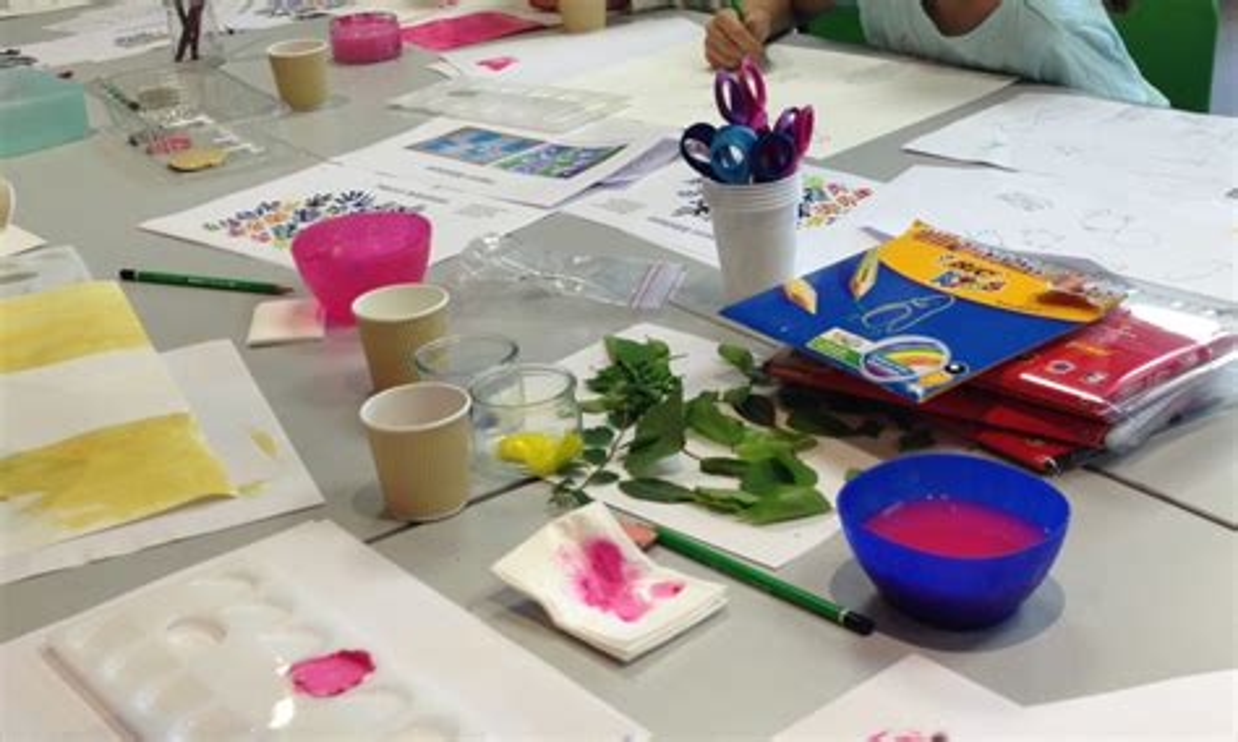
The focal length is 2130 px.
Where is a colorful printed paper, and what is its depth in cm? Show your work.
Location: (335, 197)
Endpoints: (147, 223), (539, 212)
Span in pixels = sqrt((539 - 147)**2 + (223 - 212)**2) = 392 px
Physical span ~ 30.9 cm
Depth = focal length * physical span / span in pixels = 2130 * 30.9 / 392 = 167.9 cm
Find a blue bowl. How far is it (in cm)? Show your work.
Location: (954, 573)
Endpoints: (842, 521), (1056, 552)
Span in pixels = sqrt((1056 - 842)**2 + (552 - 521)**2) = 216 px
Physical span ~ 10.9 cm
Depth = focal length * physical span / span in pixels = 2130 * 10.9 / 216 = 107.5 cm
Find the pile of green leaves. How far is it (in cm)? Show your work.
Location: (680, 421)
Endpoints: (583, 403), (826, 500)
Span in pixels = sqrt((826 - 583)**2 + (500 - 403)**2) = 262 px
Physical span ~ 15.1 cm
Depth = focal length * physical span / span in pixels = 2130 * 15.1 / 262 = 122.8 cm
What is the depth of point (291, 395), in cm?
135.9
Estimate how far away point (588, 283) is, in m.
1.49
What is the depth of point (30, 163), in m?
1.88
